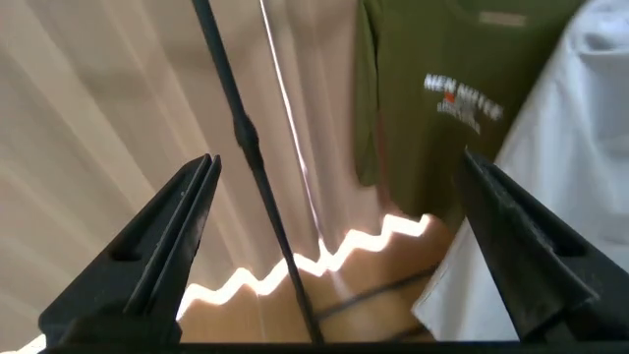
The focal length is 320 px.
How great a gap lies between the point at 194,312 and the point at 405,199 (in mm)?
840

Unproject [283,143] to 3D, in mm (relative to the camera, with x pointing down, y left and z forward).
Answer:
(-77, 65, 755)

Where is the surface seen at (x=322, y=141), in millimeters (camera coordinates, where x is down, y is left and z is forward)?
(-84, -28, 783)

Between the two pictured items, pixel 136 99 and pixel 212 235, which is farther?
pixel 212 235

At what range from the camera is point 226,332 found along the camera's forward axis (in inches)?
41.12

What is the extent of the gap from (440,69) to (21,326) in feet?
4.498

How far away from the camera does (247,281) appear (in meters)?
1.112

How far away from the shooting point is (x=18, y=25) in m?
0.508

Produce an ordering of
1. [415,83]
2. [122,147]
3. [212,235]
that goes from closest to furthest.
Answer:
[415,83], [122,147], [212,235]

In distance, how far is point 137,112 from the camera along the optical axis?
655 millimetres

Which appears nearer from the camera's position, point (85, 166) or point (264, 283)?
point (85, 166)

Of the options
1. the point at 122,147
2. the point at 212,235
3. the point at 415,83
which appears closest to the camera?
the point at 415,83

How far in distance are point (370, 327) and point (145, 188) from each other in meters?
0.780

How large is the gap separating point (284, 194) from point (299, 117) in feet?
0.805

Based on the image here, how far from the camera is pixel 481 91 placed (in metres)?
0.480

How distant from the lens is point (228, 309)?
3.591 ft

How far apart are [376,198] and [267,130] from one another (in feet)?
1.504

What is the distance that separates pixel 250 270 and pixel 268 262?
6.6 cm

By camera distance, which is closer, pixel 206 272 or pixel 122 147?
pixel 122 147

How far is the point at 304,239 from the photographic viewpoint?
100.8cm

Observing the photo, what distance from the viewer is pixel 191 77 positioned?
2.060 feet

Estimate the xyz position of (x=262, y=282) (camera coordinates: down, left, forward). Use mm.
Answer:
(366, 166, 1096)

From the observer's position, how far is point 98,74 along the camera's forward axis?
0.587 metres
